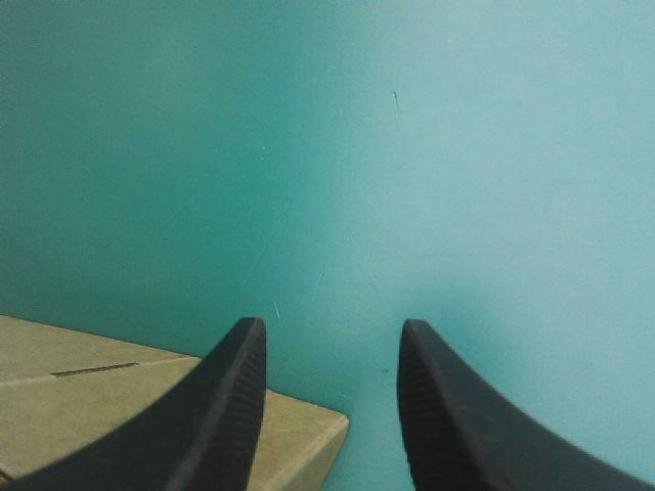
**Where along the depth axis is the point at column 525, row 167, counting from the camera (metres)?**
Looks like 0.300 m.

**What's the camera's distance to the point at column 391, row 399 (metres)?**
The depth is 0.295 m.

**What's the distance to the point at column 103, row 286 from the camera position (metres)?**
The depth is 0.350 m.

